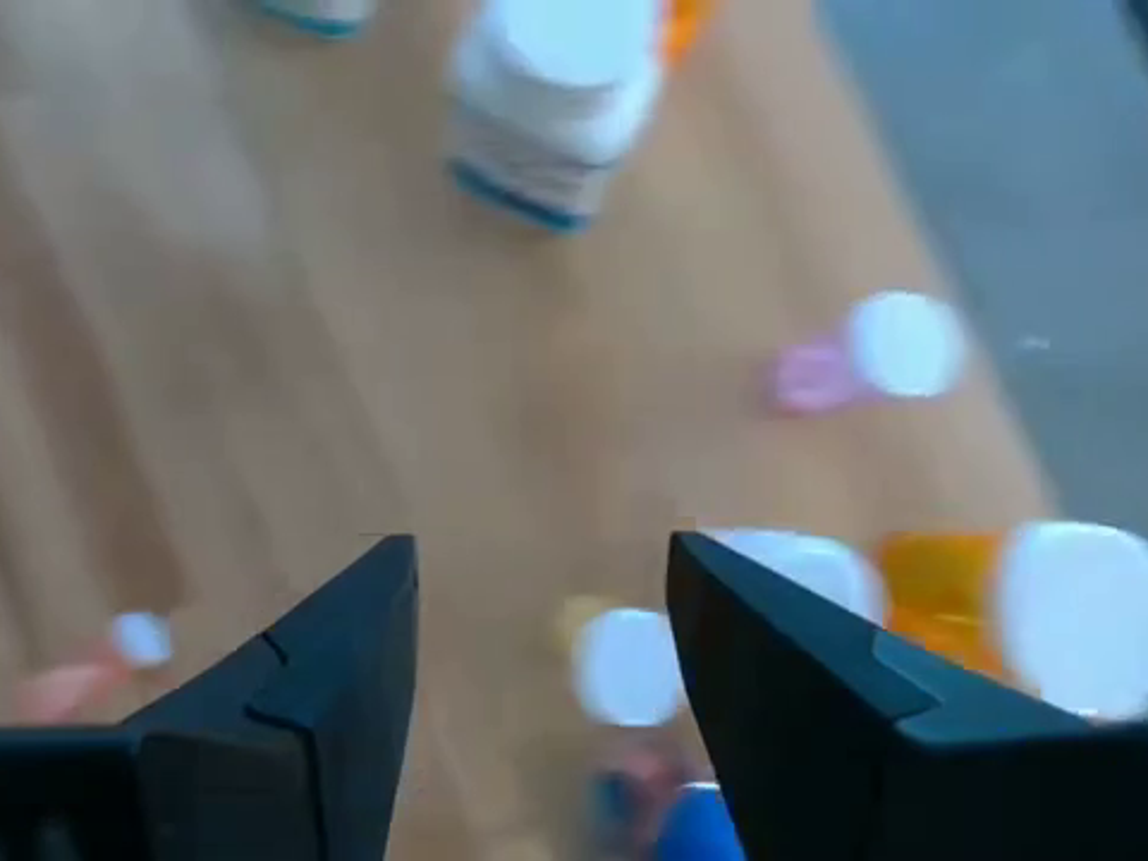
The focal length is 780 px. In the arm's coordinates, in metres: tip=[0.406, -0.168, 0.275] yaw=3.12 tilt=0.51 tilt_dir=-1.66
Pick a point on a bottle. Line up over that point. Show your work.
Bottle: pixel (558, 60)
Spot straight below the gripper: (500, 554)
Gap right in the picture: about 0.007 m
Gap up in the picture: about 0.107 m
Picture right, in the arm's axes = (cos(yaw), sin(yaw)) = (cos(3.12), sin(3.12)) = (-1.000, 0.022)
Picture up, in the arm's axes = (-sin(yaw), cos(yaw)) = (-0.022, -1.000)
Move = gap right * picture right + gap up * picture up = 0.007 * (-1.000, 0.022) + 0.107 * (-0.022, -1.000) = (-0.009, -0.107) m
Target = tip + move = (0.406, -0.168) + (-0.009, -0.107) = (0.397, -0.275) m
Distance to move = sqrt((-0.009)^2 + (-0.107)^2) = 0.107 m
Already lined up (within 0.02 m)? 0.107 >= 0.02, so no
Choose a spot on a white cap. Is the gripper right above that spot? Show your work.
White cap: pixel (1091, 599)
Spot straight below the gripper: (500, 554)
Gap right in the picture: about 0.137 m
Gap up in the picture: about -0.010 m
Picture right, in the arm's axes = (cos(yaw), sin(yaw)) = (cos(3.12), sin(3.12)) = (-1.000, 0.022)
Picture up, in the arm's axes = (-sin(yaw), cos(yaw)) = (-0.022, -1.000)
Move = gap right * picture right + gap up * picture up = 0.137 * (-1.000, 0.022) + (-0.010) * (-0.022, -1.000) = (-0.137, 0.013) m
Target = tip + move = (0.406, -0.168) + (-0.137, 0.013) = (0.269, -0.155) m
Distance to move = sqrt((-0.137)^2 + 0.013^2) = 0.138 m
Lined up (within 0.02 m)? 0.138 >= 0.02, so no
